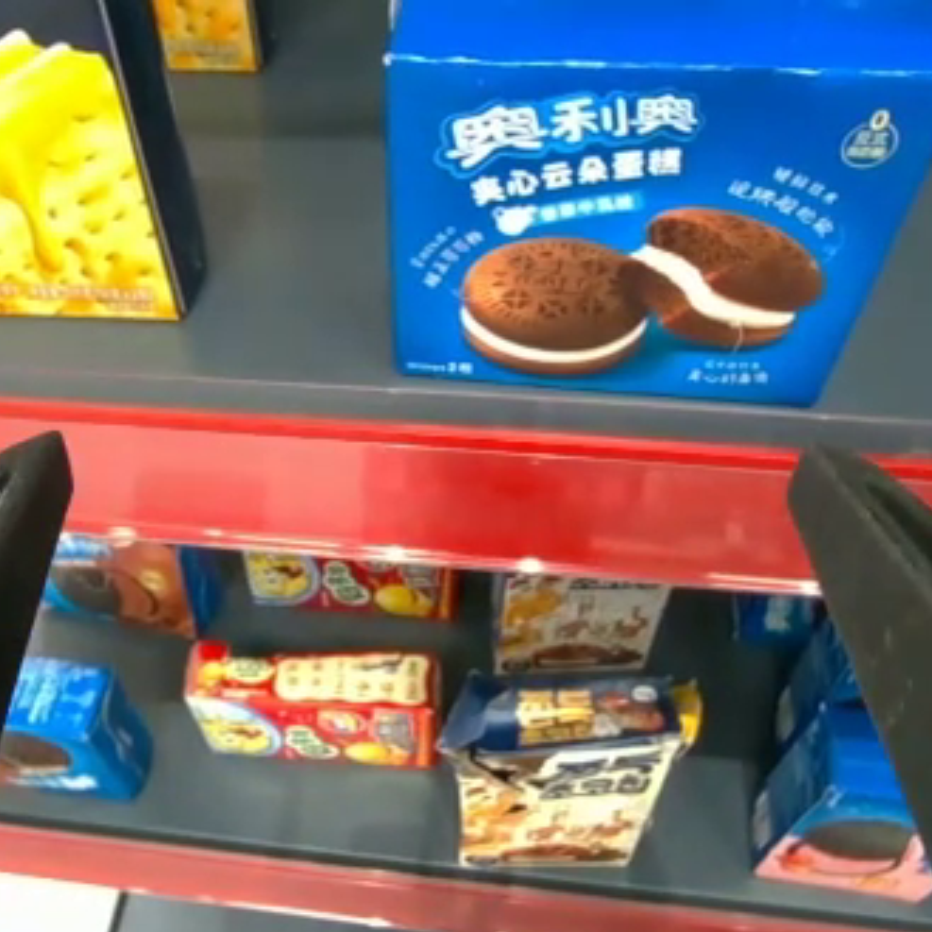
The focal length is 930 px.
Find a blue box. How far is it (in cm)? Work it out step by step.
Location: (726, 126)
Edge pixels: (392, 202), (910, 202)
Size in the image = 910 - 392 = 518 px
Physical size ≈ 11.9 cm
Depth = focal length * physical size / size in the image = 930 * 11.9 / 518 = 21.4 cm
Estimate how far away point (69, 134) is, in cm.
24.2
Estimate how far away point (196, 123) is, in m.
0.345
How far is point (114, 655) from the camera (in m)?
0.667
